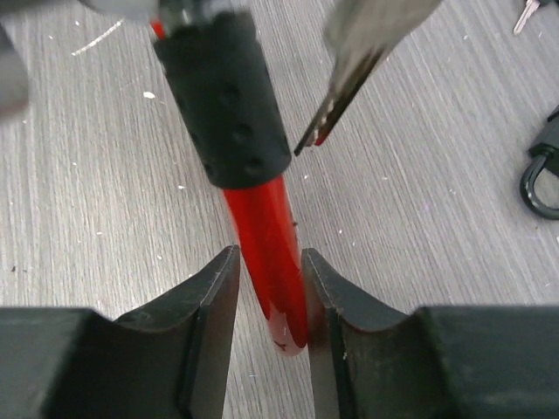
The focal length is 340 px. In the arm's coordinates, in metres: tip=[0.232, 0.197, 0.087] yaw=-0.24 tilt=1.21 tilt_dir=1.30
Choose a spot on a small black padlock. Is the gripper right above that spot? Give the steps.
Small black padlock: pixel (544, 150)
Spot straight below the gripper: (264, 279)
Error right in the picture ≈ 0.191 m
Error up in the picture ≈ 0.085 m
Picture right, in the arm's axes = (cos(yaw), sin(yaw)) = (cos(-0.24), sin(-0.24)) = (0.971, -0.238)
Picture up, in the arm's axes = (-sin(yaw), cos(yaw)) = (0.238, 0.971)
Move = error right × picture right + error up × picture up = 0.191 × (0.971, -0.238) + 0.085 × (0.238, 0.971) = (0.206, 0.037) m
Target = tip + move = (0.232, 0.197) + (0.206, 0.037) = (0.438, 0.234) m
Distance to move = √(0.206² + 0.037²) = 0.209 m
Lined up (within 0.02 m)? 0.209 ≥ 0.02, so no
